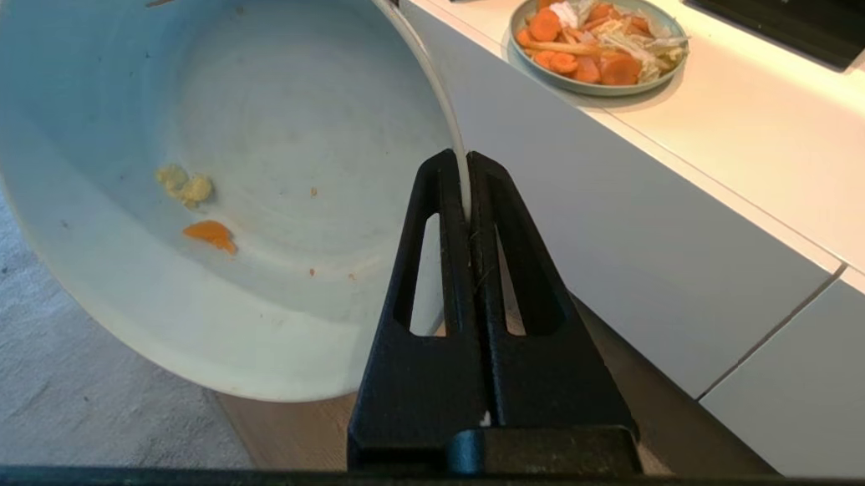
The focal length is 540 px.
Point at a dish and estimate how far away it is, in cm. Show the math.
Pixel: (589, 32)
Edges: (510, 36), (687, 47)
Size in pixels = √((687 - 510)² + (47 - 36)²) = 177 px
Actual size ≈ 19.1 cm
Distance = focal length × actual size / size in pixels = 540 × 19.1 / 177 = 58.3 cm
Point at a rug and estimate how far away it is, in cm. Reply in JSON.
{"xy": [17, 388], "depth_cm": 78.8}
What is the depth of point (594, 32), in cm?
58.5
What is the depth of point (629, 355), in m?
0.822
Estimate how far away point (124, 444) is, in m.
0.737
